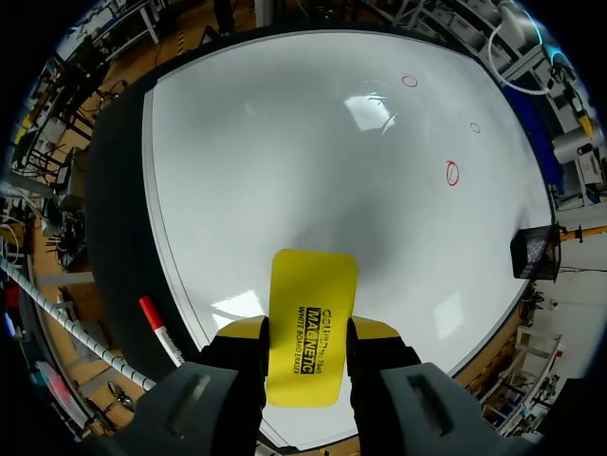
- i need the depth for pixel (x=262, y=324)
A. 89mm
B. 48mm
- A
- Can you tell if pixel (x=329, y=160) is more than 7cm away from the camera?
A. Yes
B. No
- A
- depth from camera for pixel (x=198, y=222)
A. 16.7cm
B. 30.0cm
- A
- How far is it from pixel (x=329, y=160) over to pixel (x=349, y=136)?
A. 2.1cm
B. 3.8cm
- B
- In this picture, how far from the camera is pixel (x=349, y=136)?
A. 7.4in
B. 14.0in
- A
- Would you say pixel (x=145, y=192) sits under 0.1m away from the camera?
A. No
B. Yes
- A
